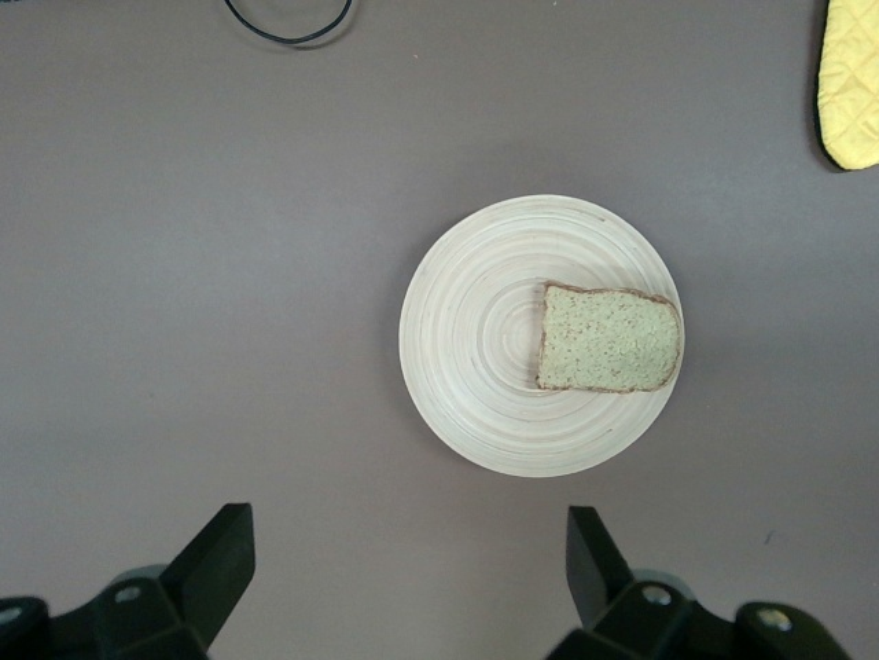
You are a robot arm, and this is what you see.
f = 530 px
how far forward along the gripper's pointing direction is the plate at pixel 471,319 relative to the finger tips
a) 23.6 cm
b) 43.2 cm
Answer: b
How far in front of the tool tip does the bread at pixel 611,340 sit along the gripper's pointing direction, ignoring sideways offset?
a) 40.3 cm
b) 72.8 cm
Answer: a
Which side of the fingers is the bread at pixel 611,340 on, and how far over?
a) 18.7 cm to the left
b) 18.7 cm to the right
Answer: b
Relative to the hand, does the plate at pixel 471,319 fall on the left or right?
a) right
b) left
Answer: a
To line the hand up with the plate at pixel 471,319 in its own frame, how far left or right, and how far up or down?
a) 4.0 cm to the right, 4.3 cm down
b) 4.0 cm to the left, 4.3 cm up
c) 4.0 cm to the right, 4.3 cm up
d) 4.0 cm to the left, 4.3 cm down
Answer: c
